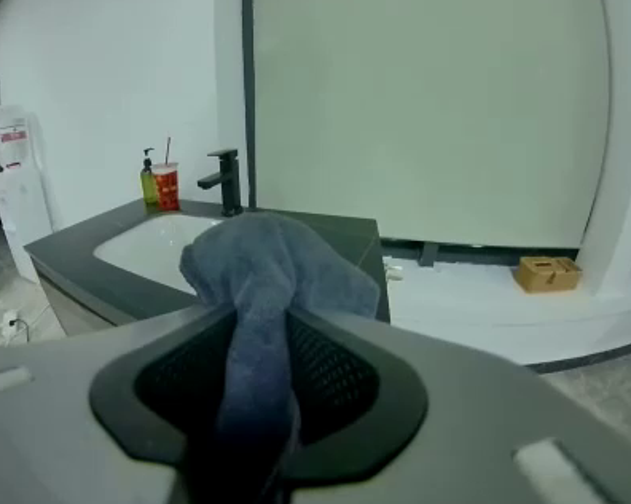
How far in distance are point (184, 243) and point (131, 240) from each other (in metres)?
0.146

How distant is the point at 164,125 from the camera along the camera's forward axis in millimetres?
672

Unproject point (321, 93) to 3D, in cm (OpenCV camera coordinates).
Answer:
(4.0, -56.2, 74.1)

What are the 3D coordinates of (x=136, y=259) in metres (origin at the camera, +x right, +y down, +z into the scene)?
(-0.439, 0.039, 0.500)

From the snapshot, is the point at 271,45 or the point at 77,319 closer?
the point at 77,319

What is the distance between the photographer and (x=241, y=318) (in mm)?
105

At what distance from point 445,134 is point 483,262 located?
1.821ft

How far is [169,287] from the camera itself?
337 millimetres

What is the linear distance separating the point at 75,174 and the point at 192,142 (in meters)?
0.908

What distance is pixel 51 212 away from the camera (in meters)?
1.072

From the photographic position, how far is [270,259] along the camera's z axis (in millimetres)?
111

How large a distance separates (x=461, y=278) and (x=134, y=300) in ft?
3.449

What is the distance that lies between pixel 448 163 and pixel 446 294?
0.467 meters

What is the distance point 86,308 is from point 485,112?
1.253 m

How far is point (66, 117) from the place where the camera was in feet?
2.299

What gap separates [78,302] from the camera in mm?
372

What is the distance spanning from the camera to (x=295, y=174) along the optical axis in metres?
0.917

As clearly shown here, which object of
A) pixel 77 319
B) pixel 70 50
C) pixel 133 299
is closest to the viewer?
pixel 133 299

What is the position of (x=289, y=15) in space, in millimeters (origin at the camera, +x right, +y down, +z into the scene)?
(-56, -846, 597)

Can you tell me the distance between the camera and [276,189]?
963 millimetres

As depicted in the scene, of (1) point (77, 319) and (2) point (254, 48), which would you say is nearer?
(1) point (77, 319)

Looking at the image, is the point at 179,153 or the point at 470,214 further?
the point at 470,214

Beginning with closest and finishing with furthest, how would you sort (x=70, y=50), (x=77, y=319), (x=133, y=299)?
(x=133, y=299), (x=77, y=319), (x=70, y=50)
